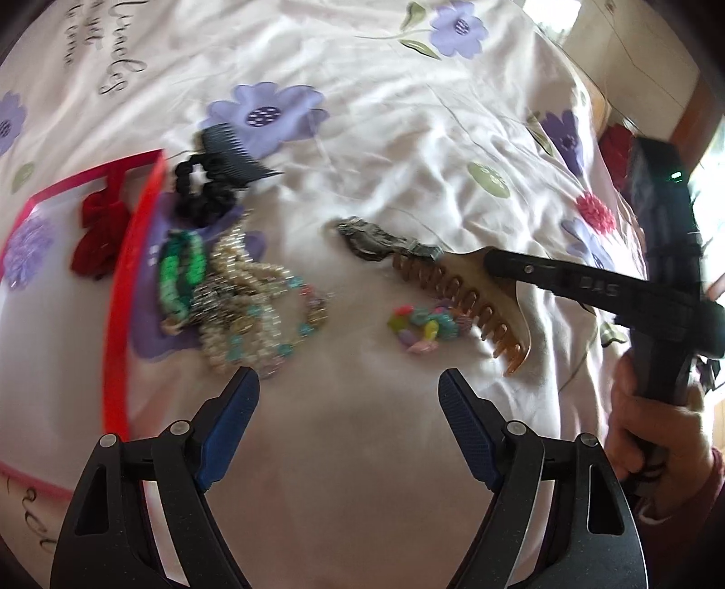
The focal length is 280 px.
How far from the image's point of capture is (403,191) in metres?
0.254

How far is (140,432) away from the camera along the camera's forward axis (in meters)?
0.115

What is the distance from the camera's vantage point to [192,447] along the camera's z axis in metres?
0.063

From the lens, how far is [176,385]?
13.9 centimetres

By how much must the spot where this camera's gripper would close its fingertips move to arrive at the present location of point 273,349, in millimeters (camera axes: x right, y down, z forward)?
(-46, -4, 31)

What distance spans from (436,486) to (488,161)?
1.259 ft

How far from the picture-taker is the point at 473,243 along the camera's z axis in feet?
0.777

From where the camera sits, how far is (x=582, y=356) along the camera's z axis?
179 millimetres

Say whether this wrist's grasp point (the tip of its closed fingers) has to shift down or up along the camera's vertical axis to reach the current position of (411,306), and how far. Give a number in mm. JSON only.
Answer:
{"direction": "up", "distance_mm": 29}

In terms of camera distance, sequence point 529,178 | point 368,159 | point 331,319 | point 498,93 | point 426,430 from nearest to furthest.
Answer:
point 426,430 < point 331,319 < point 368,159 < point 529,178 < point 498,93

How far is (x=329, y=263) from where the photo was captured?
203 millimetres

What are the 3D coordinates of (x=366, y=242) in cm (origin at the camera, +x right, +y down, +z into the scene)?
(1.3, -4.3, 21.5)

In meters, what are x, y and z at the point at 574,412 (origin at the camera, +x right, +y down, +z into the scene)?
(0.178, 0.090, 0.153)

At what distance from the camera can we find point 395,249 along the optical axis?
8.10 inches

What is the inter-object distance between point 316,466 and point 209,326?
0.109m

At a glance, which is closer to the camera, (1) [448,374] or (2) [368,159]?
(1) [448,374]

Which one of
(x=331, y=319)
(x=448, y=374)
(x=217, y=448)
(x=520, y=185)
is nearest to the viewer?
(x=217, y=448)

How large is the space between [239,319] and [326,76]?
0.386 m

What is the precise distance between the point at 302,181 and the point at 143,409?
0.230 m

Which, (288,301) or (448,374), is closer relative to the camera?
(448,374)

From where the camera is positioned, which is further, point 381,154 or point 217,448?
point 381,154

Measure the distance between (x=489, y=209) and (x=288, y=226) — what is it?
211 mm

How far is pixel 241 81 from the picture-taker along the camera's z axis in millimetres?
286

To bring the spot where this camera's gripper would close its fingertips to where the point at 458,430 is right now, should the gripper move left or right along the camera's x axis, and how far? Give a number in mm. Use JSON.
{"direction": "right", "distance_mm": 39}

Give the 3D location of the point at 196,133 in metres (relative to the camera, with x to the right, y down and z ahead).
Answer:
(-0.183, -0.196, 0.255)

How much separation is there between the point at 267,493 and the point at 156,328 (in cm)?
12.3

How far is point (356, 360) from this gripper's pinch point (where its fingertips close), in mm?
32
